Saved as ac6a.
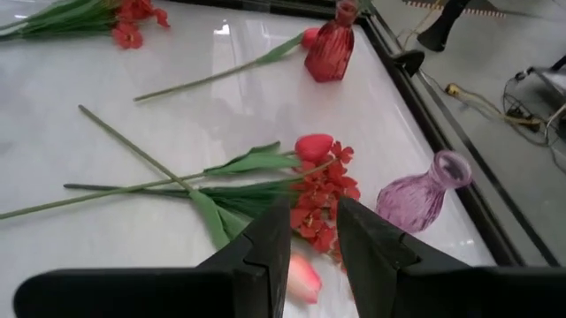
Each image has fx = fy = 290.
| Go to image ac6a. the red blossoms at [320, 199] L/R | right |
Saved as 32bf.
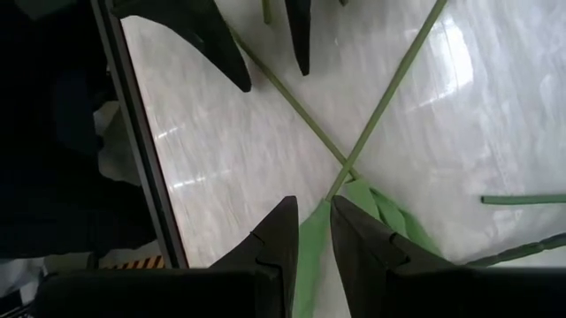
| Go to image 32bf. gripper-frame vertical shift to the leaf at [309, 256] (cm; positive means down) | +6.6 |
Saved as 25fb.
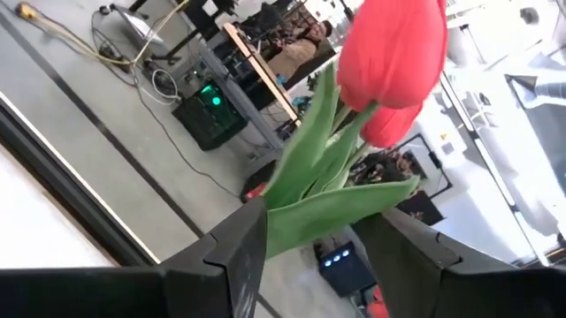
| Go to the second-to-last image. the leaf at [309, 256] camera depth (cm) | 18.3 |
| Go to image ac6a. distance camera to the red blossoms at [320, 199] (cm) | 29.0 |
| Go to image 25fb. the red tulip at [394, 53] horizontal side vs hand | right |
